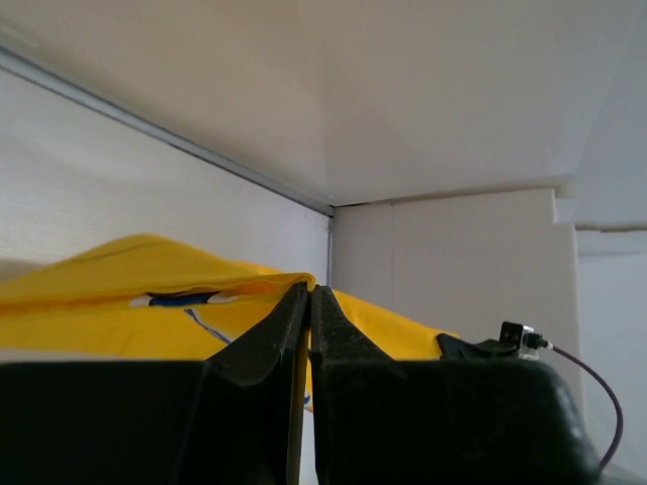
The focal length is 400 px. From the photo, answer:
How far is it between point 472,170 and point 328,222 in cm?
41.6

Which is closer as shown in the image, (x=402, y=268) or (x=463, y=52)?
(x=463, y=52)

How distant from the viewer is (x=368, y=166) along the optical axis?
734 mm

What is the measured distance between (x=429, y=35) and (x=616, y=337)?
3.385 feet

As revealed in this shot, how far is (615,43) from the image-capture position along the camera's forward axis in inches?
14.89

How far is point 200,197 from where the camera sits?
0.621 metres

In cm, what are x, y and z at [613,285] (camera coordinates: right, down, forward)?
(76.8, 10.0, 104.9)

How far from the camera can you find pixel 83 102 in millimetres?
464

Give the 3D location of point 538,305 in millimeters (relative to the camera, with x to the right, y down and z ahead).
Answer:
(447, 121, 829)

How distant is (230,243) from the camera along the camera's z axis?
2.234ft

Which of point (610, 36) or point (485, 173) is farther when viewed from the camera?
point (485, 173)

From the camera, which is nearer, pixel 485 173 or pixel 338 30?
pixel 338 30

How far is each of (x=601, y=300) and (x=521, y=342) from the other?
25.84 inches

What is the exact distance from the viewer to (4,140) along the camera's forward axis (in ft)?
1.271

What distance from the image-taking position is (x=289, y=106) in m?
0.509

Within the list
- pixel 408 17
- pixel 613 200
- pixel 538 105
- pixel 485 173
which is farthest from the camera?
pixel 613 200

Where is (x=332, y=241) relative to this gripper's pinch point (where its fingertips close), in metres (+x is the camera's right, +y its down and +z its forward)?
(0.021, -0.033, 0.915)

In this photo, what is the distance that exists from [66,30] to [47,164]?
0.451ft

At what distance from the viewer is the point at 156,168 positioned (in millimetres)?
548

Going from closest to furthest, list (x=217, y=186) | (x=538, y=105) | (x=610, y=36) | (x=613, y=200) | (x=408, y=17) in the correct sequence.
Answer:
1. (x=408, y=17)
2. (x=610, y=36)
3. (x=538, y=105)
4. (x=217, y=186)
5. (x=613, y=200)

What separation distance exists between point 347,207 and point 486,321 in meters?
0.454

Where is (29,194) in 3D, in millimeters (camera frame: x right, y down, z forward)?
(-307, -56, 405)

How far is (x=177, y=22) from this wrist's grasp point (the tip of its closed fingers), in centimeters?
32.8

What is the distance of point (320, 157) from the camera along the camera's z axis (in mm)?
688

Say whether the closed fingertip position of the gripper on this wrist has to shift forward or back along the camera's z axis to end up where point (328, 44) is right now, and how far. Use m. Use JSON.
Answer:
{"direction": "forward", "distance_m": 0.233}

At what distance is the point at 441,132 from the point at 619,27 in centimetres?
24.5

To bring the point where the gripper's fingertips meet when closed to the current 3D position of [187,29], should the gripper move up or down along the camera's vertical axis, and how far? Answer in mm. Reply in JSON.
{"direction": "up", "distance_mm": 219}
